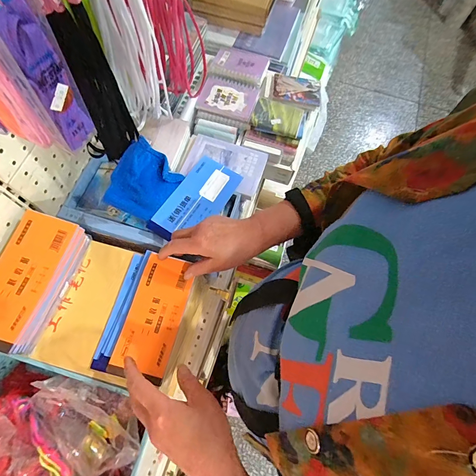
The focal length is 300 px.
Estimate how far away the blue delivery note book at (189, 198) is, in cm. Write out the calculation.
Opposite edges: (226, 167), (166, 239)
Physical size ≈ 16.2 cm
Size in pixels = √((226 - 166)² + (239 - 167)²) = 94 px
Depth = focal length × physical size / size in pixels = 300 × 16.2 / 94 = 51.7 cm
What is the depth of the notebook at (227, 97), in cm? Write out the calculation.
Opposite edges: (201, 91), (254, 107)
Physical size ≈ 11.6 cm
Size in pixels = √((254 - 201)² + (107 - 91)²) = 55 px
Depth = focal length × physical size / size in pixels = 300 × 11.6 / 55 = 63.3 cm
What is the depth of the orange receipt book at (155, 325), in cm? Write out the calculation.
Opposite edges: (157, 255), (119, 375)
Physical size ≈ 17.9 cm
Size in pixels = √((157 - 119)² + (375 - 255)²) = 126 px
Depth = focal length × physical size / size in pixels = 300 × 17.9 / 126 = 42.6 cm
